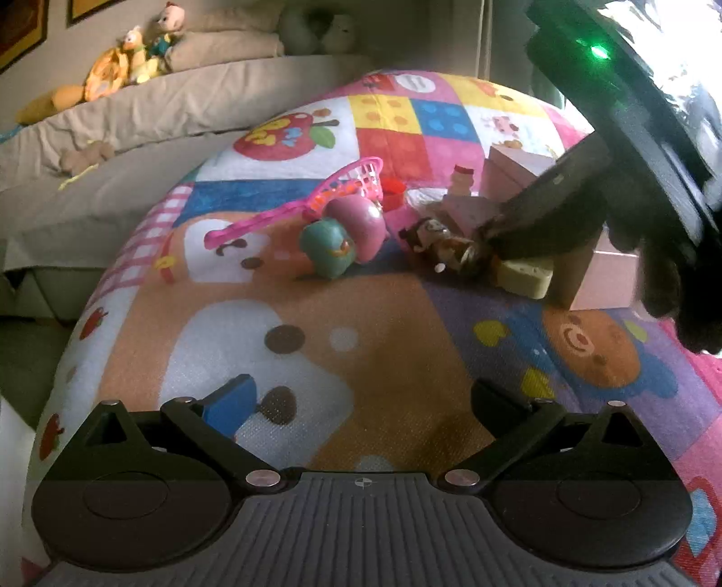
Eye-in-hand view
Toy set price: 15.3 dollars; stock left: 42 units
(1) Looking at this photo, what's the depth of the pale yellow block at [525, 273]?
Solution: I'd say 198 millimeters.
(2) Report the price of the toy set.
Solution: 15.3 dollars
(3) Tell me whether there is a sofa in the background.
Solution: Yes, there is a sofa in the background.
(4) Check: point [610, 473] nearer than 32 millimeters to camera?
Solution: nope
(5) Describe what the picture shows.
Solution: A gripper is held over a colourful patterned cloth with toys and pink boxes on it, while a dark robotic device reaches in from the right and a sofa with plush toys stands behind.
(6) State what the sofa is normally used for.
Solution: It is normally used for sitting or lounging on.
